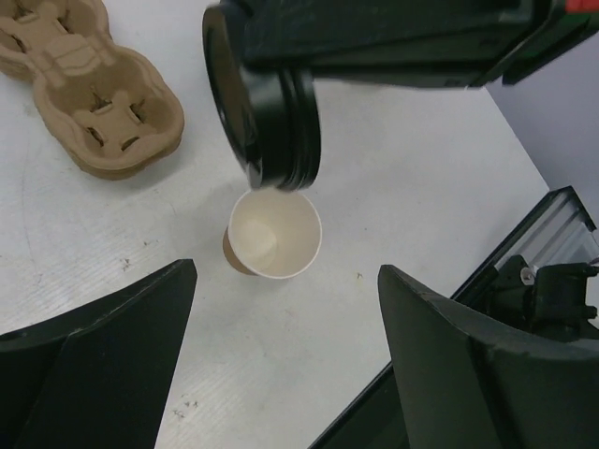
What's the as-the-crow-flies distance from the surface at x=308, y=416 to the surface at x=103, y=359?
36.3cm.
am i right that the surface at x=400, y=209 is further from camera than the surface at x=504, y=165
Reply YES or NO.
NO.
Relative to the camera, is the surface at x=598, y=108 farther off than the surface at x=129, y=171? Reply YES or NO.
YES.
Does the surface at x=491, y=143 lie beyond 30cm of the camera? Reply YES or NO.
YES.
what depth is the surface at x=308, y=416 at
39.6cm.
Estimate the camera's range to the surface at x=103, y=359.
8.2cm.
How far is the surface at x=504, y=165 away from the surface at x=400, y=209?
24.7cm.
